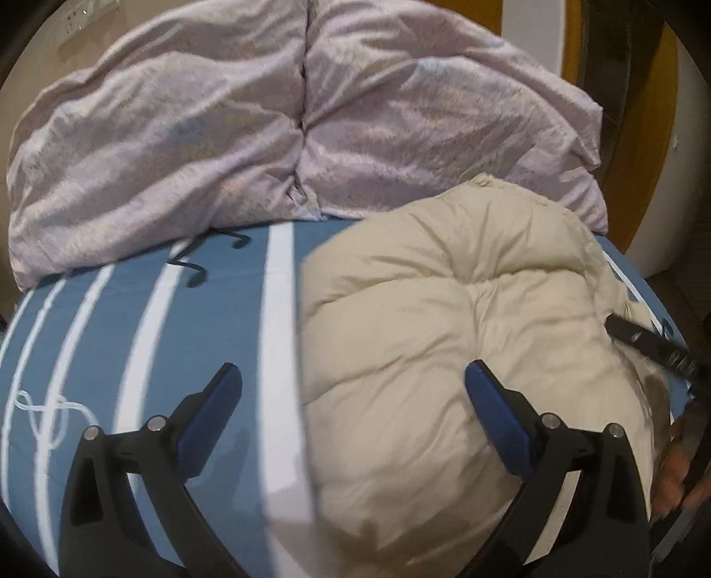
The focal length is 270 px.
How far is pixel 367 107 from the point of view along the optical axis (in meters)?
0.269

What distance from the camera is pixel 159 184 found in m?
0.258

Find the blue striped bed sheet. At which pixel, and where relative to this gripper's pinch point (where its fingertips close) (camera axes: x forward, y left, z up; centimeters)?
[133,320], offset (7.9, 22.3, 0.4)

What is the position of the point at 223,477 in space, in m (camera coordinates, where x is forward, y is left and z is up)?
(0.128, 0.082, -0.118)

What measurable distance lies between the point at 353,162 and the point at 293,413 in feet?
0.895

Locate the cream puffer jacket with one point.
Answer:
(445, 311)

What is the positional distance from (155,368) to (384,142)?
1.079ft

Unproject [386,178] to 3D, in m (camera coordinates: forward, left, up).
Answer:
(0.304, -0.039, 0.132)

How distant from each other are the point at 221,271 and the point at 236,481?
0.204m

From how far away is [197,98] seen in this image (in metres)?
0.215

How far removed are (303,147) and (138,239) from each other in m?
0.246

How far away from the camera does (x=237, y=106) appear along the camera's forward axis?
0.783 ft

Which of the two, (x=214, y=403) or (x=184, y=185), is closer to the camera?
(x=214, y=403)

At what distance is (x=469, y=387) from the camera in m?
0.101

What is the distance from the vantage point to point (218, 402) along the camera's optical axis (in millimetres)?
85

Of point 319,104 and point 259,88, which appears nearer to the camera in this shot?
point 259,88

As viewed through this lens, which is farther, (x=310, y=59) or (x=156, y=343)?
(x=310, y=59)

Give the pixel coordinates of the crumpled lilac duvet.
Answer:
[200,142]

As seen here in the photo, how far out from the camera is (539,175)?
28.8cm

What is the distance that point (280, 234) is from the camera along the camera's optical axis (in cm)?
30.9
